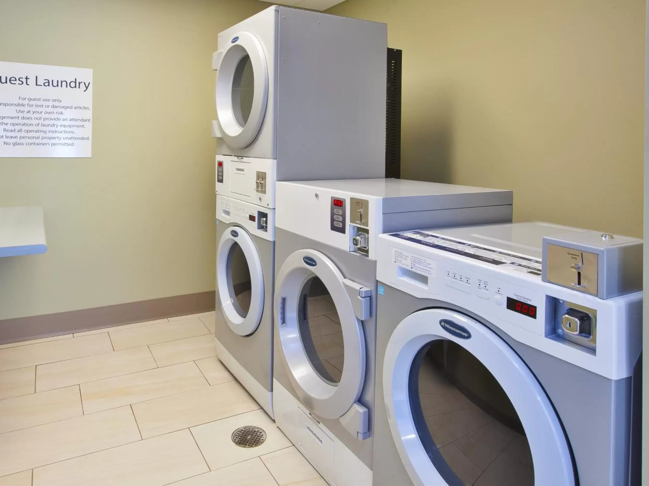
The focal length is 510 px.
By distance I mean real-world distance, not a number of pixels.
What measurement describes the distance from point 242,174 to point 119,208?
138cm

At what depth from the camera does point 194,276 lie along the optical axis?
3684mm

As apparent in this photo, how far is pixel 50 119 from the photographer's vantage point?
307 cm

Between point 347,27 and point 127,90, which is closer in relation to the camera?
point 347,27

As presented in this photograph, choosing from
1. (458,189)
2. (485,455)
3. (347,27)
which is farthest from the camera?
(347,27)

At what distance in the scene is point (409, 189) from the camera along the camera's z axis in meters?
1.82

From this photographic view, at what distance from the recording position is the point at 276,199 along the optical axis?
6.93 ft

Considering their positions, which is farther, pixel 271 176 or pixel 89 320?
pixel 89 320

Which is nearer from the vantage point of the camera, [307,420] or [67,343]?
[307,420]

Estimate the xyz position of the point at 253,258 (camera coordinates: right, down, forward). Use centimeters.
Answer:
(-32, 7, 228)

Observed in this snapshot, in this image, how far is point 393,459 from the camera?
146 cm

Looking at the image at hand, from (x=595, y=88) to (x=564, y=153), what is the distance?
270 millimetres

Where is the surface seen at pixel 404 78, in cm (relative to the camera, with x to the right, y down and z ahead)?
(47, -97, 302)

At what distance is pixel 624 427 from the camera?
921 mm

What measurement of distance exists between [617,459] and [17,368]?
9.47 ft

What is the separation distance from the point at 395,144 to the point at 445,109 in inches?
13.8

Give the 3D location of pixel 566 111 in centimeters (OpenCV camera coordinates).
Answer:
(98, -54, 211)

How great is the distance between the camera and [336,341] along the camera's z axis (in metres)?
1.81

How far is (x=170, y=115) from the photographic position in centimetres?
344

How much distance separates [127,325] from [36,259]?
0.72 metres

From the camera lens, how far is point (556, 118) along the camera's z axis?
215 centimetres

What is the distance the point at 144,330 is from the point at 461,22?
264cm

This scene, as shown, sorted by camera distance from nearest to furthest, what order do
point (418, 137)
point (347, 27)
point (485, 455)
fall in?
point (485, 455) → point (347, 27) → point (418, 137)
